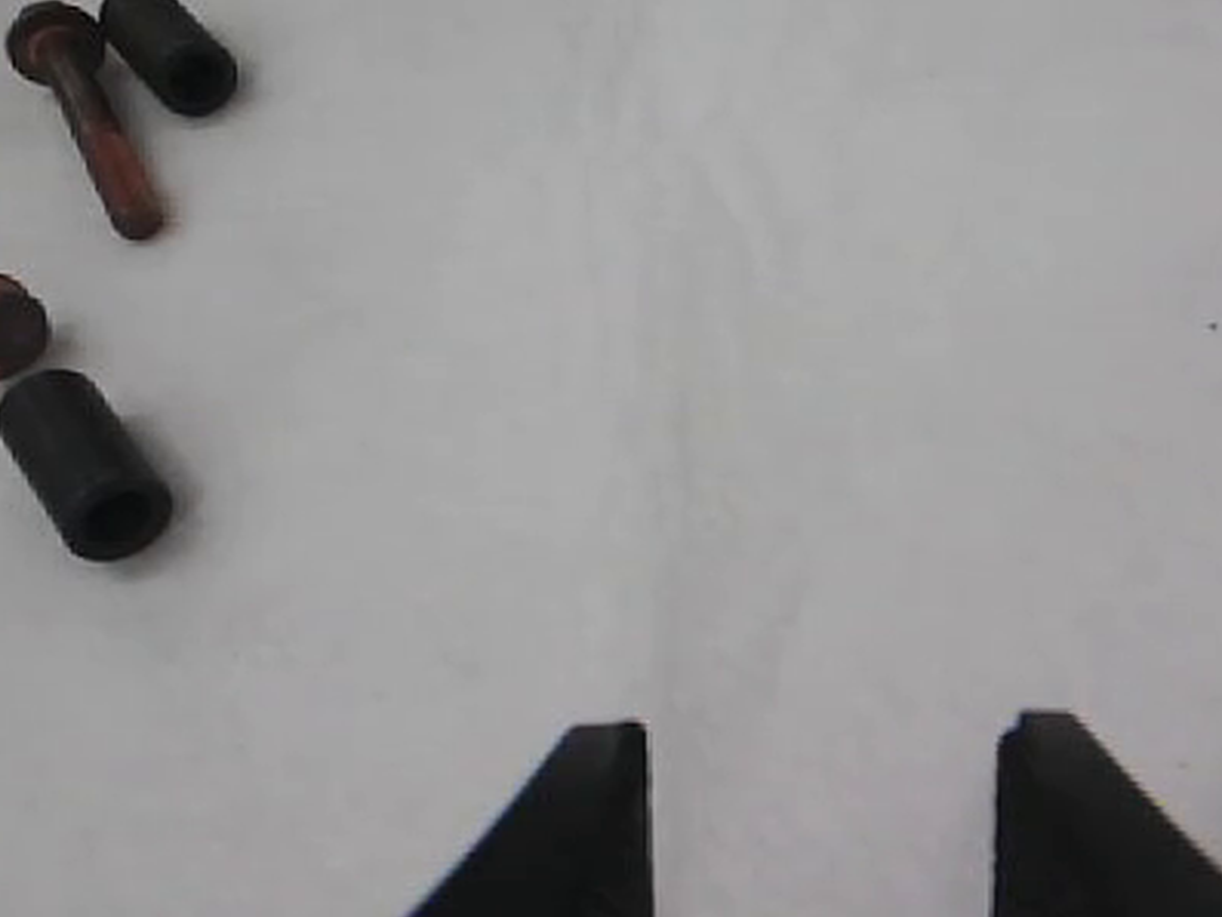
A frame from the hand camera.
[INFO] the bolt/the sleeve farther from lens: The bolt.
